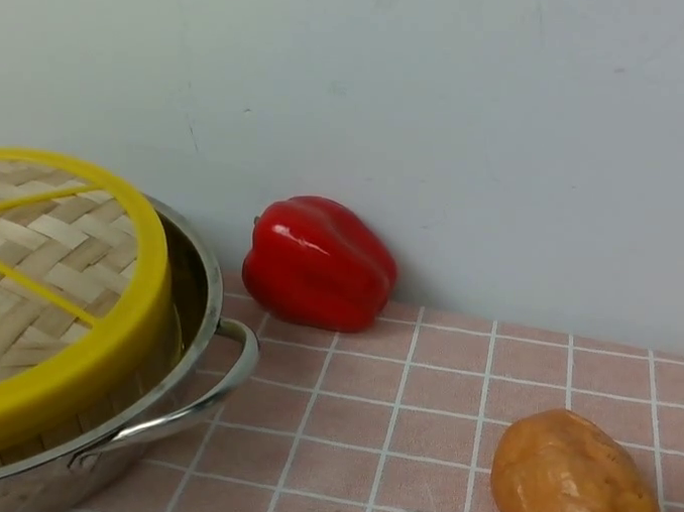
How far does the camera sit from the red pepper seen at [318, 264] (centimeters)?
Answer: The camera is 53.2cm from the red pepper seen at [318, 264].
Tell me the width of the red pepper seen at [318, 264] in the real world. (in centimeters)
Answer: It's about 9.1cm across.
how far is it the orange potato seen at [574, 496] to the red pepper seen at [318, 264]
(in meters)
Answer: Roughly 0.211m in a straight line.
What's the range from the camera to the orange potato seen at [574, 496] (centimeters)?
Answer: Maybe 39.4cm.
